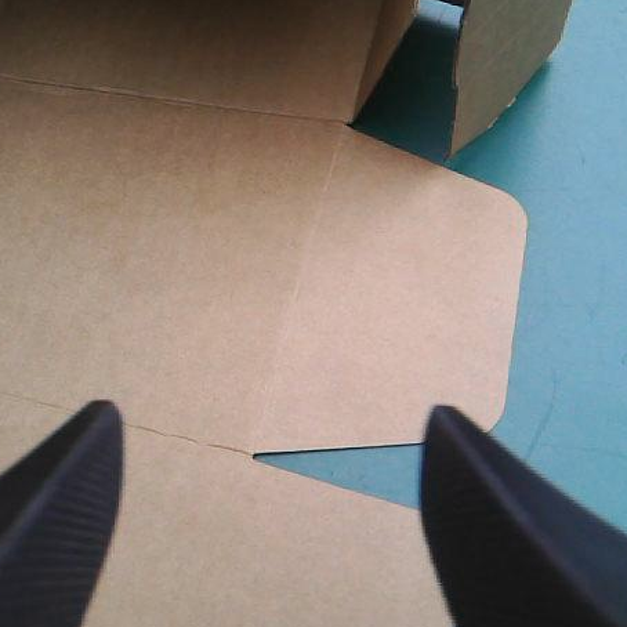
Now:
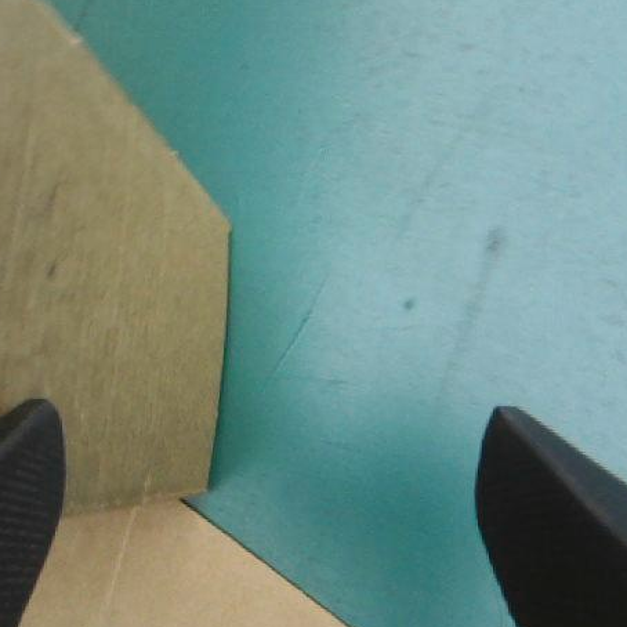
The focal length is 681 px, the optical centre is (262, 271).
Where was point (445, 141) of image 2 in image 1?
out of view
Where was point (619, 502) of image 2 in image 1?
on the gripper
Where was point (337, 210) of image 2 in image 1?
out of view
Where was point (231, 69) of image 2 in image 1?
out of view
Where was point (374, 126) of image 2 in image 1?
out of view
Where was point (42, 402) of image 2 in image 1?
on the gripper
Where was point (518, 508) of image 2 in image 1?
on the gripper
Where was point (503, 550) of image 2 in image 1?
on the gripper
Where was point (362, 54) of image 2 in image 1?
out of view
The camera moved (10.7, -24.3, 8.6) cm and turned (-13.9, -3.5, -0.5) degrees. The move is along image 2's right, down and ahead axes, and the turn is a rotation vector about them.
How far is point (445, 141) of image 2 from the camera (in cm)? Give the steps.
In image 1: out of view, so can't triangulate
Depth by eye: about 25.4 cm
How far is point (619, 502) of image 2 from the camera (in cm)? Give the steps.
In image 1: it moves with the camera, so can't triangulate
Depth by eye: about 8.8 cm
